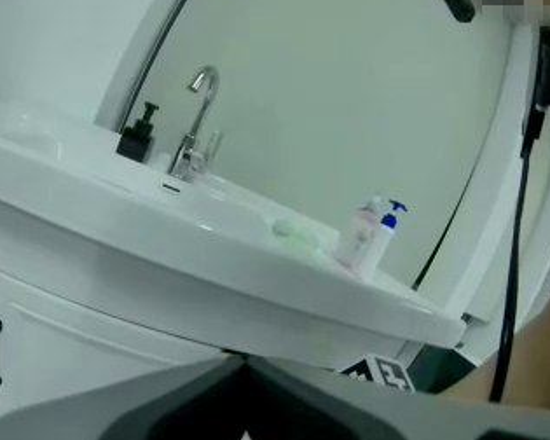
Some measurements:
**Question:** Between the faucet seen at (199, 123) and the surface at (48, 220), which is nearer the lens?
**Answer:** surface at (48, 220)

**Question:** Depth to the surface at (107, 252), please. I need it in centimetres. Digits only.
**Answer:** 23.3

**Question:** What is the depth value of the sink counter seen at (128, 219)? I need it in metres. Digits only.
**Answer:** 0.193

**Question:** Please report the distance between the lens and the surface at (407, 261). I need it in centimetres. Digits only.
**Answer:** 128.0

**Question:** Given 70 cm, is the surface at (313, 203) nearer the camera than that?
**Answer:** no

